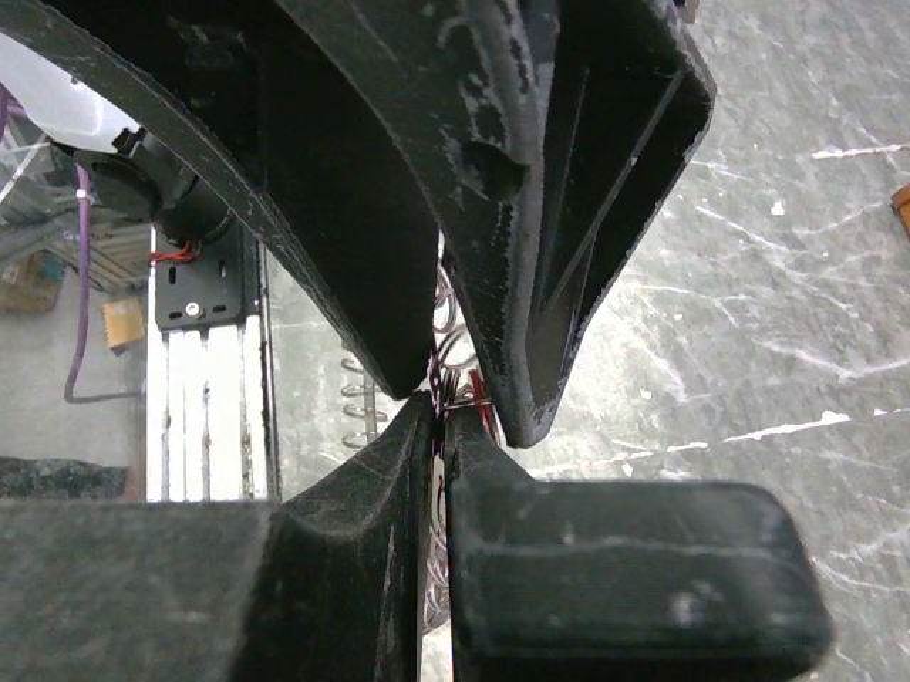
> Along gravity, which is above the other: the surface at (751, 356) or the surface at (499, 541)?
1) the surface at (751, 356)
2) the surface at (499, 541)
2
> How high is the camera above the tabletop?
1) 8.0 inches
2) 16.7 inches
2
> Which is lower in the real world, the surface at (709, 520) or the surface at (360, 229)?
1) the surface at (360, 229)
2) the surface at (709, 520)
1
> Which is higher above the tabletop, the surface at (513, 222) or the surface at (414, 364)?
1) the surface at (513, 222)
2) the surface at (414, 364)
1
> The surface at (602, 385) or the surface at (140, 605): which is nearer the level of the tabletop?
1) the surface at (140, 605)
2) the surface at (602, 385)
2
